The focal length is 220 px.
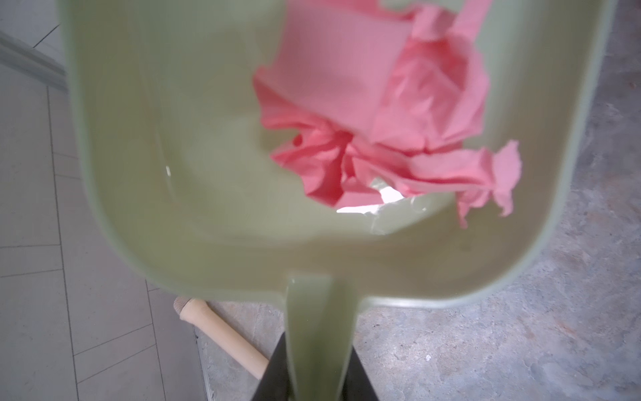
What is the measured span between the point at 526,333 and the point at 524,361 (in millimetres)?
36

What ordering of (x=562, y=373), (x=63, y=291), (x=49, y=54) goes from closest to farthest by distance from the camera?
(x=562, y=373) → (x=63, y=291) → (x=49, y=54)

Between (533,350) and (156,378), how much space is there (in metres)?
0.61

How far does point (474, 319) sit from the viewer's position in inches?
13.05

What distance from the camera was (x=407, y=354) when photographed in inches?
13.94

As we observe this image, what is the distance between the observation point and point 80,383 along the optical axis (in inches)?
12.78

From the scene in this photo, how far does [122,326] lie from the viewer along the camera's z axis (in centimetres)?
39.3

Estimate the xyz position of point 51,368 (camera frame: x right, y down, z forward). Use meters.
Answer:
(-0.353, 0.197, 0.304)

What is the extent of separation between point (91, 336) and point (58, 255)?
12.8cm

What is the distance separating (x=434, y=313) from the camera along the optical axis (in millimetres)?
347

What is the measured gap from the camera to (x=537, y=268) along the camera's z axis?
314 mm

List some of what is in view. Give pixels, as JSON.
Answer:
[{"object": "pale green dustpan", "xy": [208, 174]}]

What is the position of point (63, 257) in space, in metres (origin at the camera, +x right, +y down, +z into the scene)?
(-0.382, 0.062, 0.347)

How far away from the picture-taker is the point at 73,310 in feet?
1.12

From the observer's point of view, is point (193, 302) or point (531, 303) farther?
point (193, 302)

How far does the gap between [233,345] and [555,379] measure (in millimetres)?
483

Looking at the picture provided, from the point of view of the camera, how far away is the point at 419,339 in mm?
350
